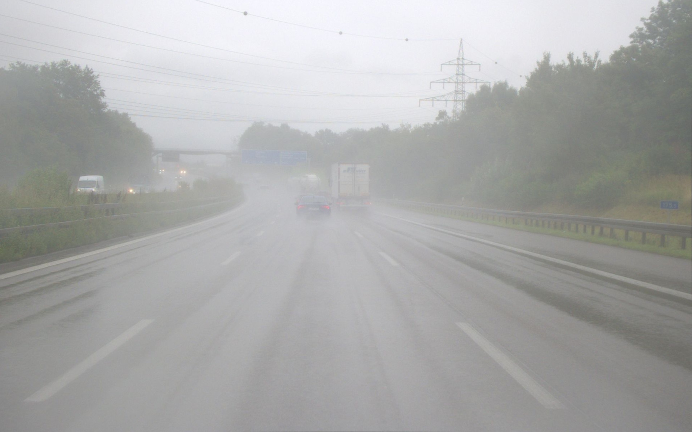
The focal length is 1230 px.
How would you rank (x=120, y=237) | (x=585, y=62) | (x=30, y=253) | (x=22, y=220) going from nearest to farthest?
(x=30, y=253) → (x=22, y=220) → (x=120, y=237) → (x=585, y=62)

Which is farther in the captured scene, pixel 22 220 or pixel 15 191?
pixel 15 191

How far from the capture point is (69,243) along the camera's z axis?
31.8 m

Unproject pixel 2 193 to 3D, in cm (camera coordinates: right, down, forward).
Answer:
(-892, -47, 3226)

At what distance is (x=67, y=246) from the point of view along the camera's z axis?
31426 millimetres

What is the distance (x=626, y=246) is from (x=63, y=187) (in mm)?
18387

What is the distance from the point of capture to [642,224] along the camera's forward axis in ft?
122

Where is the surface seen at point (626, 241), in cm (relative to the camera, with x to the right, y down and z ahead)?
(852, 89, 3726)

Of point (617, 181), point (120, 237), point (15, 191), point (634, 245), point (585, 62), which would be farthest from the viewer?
point (585, 62)

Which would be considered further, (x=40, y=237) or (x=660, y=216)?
(x=660, y=216)

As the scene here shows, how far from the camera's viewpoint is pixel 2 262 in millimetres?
24907

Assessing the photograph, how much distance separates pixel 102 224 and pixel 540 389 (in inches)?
1118

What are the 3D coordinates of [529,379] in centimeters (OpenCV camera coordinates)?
(155, 139, 1030)

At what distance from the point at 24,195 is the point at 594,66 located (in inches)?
1954

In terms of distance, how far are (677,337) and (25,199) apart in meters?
19.3

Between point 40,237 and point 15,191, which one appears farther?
point 15,191

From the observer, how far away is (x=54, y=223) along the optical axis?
31.8 metres

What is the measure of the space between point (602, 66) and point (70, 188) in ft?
144

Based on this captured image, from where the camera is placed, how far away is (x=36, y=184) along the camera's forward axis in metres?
41.7

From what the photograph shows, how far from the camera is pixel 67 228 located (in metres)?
31.4

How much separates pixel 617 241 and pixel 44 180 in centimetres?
1866

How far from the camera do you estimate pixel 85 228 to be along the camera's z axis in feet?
112

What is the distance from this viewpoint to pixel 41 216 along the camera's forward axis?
3022 cm
